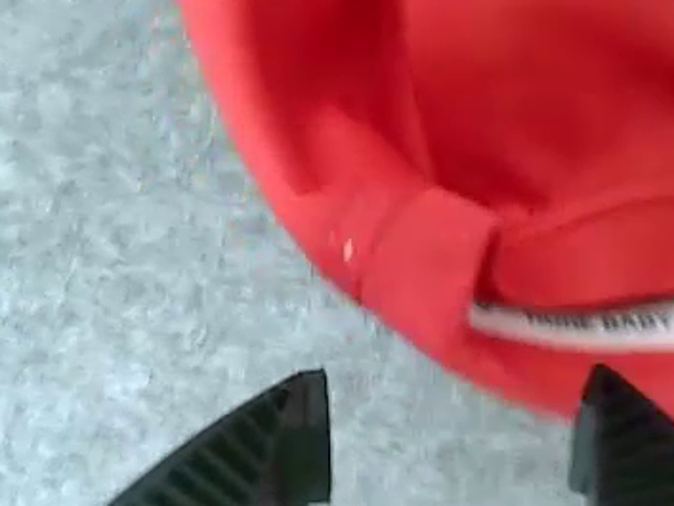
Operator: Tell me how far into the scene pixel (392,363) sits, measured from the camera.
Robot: about 0.20 m
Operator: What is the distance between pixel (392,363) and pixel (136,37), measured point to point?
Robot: about 0.09 m
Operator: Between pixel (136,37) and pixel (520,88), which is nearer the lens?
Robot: pixel (520,88)
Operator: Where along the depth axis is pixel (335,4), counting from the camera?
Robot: about 0.16 m
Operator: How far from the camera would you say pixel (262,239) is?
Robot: about 0.20 m
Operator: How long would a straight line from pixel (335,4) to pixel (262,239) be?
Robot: about 0.06 m
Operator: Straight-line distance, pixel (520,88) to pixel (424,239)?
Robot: about 0.03 m
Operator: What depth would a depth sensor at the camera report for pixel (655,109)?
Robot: about 0.13 m
